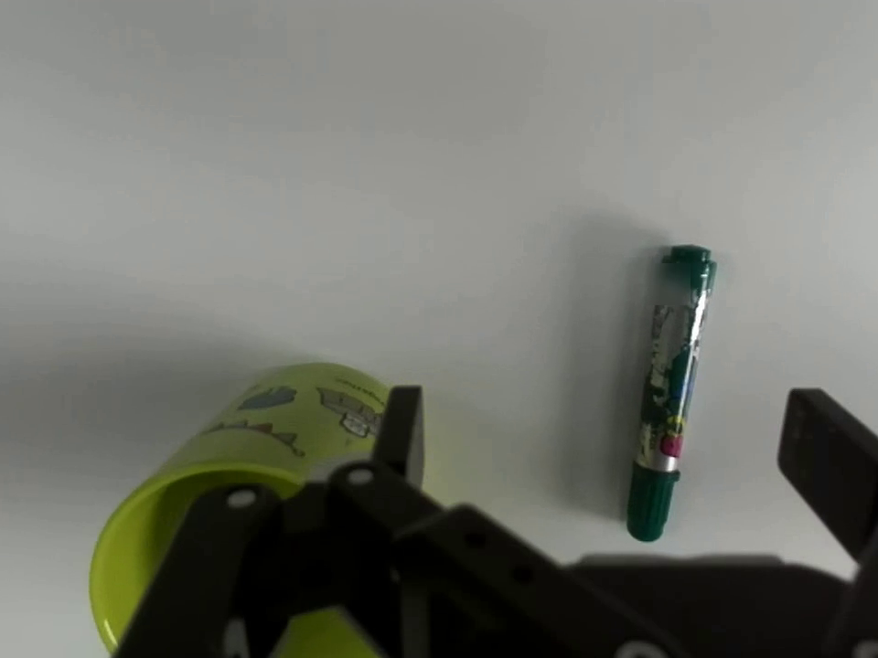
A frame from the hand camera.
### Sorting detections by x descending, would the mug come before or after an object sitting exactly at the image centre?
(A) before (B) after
B

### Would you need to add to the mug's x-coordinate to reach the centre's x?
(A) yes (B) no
A

